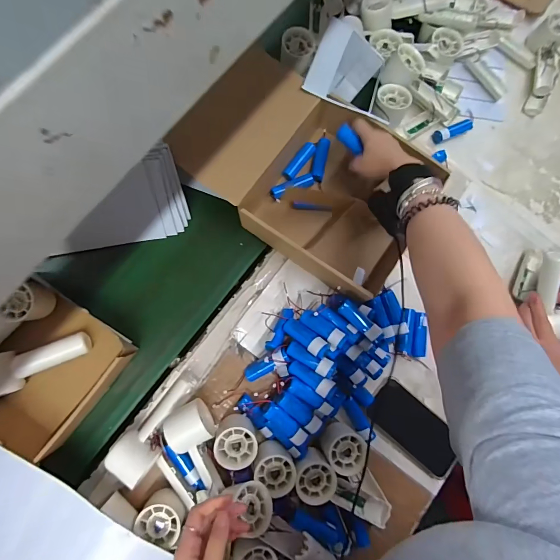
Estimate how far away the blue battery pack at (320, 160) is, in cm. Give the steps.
Edges: (324, 136), (315, 182)
Physical span: about 8.1 cm
Apparent span = sqrt((324 - 315)^2 + (182 - 136)^2) = 47 px
Focal length: about 330 px
Distance = focal length * physical span / apparent span = 330 * 8.1 / 47 = 56.9 cm
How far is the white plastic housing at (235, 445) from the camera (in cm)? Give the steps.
Edges: (235, 413), (235, 471)
Physical span: about 8.3 cm
Apparent span = 471 - 413 = 58 px
Distance = focal length * physical span / apparent span = 330 * 8.3 / 58 = 47.2 cm
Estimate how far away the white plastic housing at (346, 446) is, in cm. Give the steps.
Edges: (342, 422), (342, 476)
Physical span: about 8.0 cm
Apparent span = 476 - 422 = 54 px
Distance = focal length * physical span / apparent span = 330 * 8.0 / 54 = 48.9 cm
